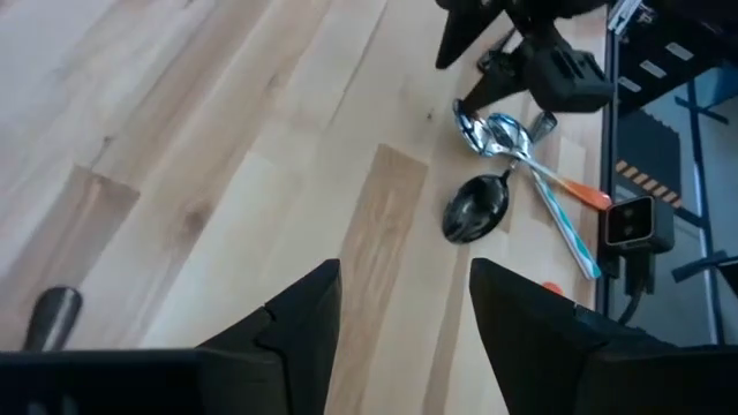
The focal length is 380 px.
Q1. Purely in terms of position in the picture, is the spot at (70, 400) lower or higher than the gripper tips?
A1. lower

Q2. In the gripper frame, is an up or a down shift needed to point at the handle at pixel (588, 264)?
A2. down

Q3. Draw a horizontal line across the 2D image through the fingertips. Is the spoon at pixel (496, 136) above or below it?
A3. above

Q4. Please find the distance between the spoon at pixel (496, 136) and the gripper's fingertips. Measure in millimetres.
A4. 272 millimetres

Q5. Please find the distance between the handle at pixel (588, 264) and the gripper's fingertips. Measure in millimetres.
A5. 291 millimetres

